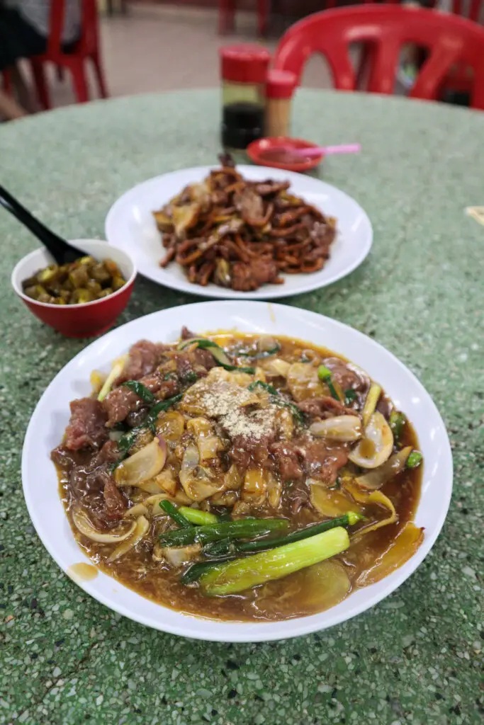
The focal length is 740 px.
Measured from the camera, the farther of the plate of beef noodles located at 237,470 and the red bowl located at 88,310 is the red bowl.
Measured from the camera, the farther of the sliced beef located at 132,401 and the plastic seasoning bottle located at 243,93 is the plastic seasoning bottle.
Measured from the camera, the farther of point 376,117 and point 308,556 is point 376,117.
Measured from the camera, the farther of point 98,207 and point 268,127 is point 268,127.
